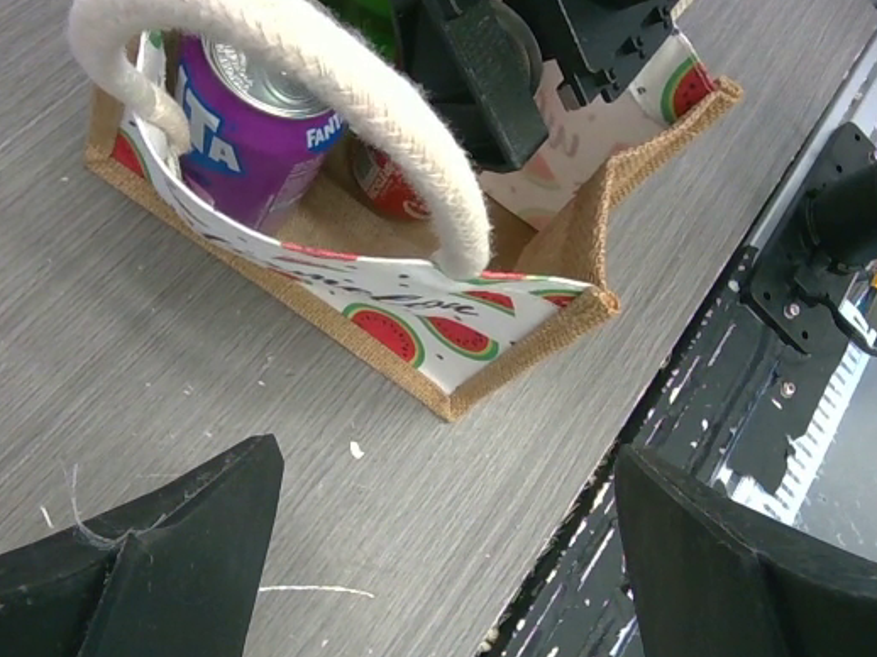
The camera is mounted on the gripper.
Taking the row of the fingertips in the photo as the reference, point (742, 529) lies below it.
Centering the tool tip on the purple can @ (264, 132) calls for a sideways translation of 66mm left.
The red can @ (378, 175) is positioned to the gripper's left.
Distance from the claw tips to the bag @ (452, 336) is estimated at 138mm.
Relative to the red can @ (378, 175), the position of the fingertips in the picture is lower.
